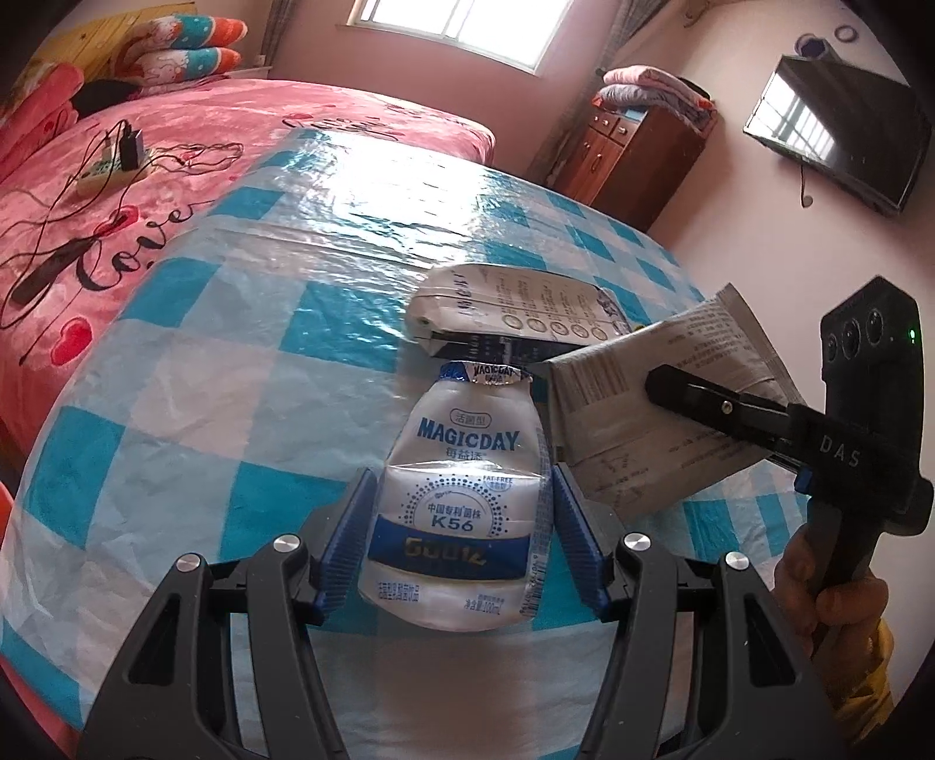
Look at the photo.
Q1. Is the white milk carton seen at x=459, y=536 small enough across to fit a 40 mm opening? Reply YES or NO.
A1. NO

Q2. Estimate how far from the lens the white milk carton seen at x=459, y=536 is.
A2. About 95 mm from the camera.

